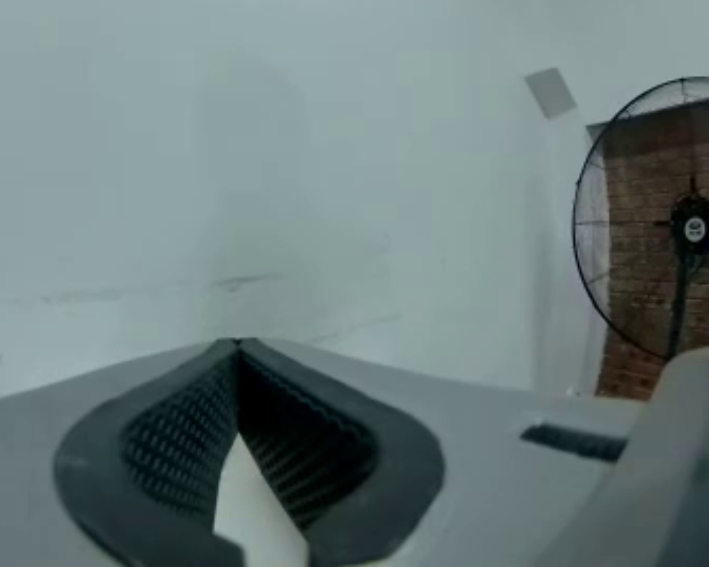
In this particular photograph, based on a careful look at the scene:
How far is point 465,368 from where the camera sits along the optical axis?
3.728 ft

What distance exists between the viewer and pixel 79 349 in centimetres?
45.1

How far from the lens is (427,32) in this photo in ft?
2.76

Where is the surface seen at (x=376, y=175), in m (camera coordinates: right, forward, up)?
(0.063, 0.775, 0.256)

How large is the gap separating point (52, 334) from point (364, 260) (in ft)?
2.21

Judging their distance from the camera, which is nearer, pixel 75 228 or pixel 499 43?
pixel 75 228

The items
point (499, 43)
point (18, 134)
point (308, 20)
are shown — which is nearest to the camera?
point (18, 134)

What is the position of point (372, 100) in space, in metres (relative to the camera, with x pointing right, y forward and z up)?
(0.070, 0.737, 0.441)

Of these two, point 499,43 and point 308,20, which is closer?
point 308,20

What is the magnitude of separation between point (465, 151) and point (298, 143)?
0.60 metres

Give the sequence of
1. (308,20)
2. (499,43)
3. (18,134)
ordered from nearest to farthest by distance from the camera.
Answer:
1. (18,134)
2. (308,20)
3. (499,43)

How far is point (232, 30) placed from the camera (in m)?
0.49

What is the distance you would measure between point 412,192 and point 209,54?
0.61 m

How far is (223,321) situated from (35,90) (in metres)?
0.58

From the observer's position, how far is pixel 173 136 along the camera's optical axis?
47.2cm

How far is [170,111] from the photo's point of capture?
0.46m

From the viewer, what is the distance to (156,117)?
44.4 cm

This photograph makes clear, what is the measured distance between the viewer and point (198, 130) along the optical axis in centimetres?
49.9

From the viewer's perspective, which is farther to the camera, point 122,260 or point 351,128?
point 351,128

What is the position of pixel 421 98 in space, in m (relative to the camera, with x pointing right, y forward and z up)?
(0.219, 0.842, 0.497)

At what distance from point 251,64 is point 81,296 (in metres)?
0.58

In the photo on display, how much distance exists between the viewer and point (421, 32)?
82.5 centimetres

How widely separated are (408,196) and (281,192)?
36.6 cm
